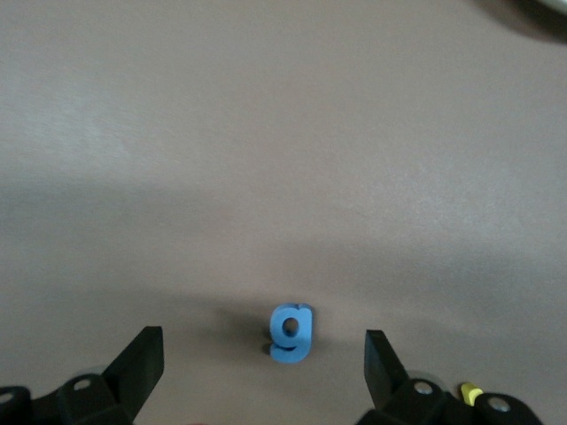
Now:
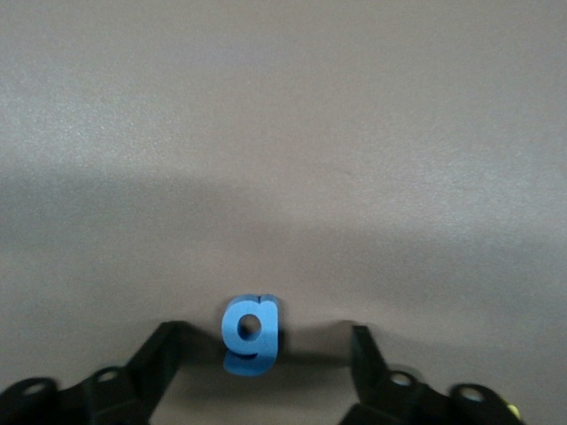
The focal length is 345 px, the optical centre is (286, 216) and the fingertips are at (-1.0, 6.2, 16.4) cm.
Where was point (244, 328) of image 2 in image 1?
[287, 328]
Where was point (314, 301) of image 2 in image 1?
[338, 309]
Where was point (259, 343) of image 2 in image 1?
[297, 338]
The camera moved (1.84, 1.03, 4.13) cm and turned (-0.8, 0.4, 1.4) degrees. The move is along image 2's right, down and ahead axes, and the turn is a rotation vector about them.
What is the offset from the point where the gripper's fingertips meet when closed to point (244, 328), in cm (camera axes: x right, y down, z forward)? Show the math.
Same point in image 1: (287, 328)
Lens distortion: small
Corrected for the turn = (287, 328) rotated by (0.8, -0.4, -1.4) degrees = (287, 323)
Shift in x = 287 - 244 = 43 px
Pixels from centre = 287 - 286 = 1 px
Depth = (focal length × move right - pixels from centre × move ahead) / shift = (345 × 1.84 - 1 × 4.13) / 43 = (634.8 - 4.13) / 43 = 630.67 / 43 = 14.7 cm
Right of the camera = (x - centre x) × depth / focal length = (244 - 286) × 14.7 / 345 = -1.8 cm
Down from the camera = (y - centre y) × depth / focal length = (328 - 216) × 14.7 / 345 = 4.8 cm
Offset = (right, down, depth) - fingertips = (-1.8, 4.8, 14.7) - (-1.0, 6.2, 16.4) = (-0.8, -1.4, -1.7) cm
Between the fingers? maybe
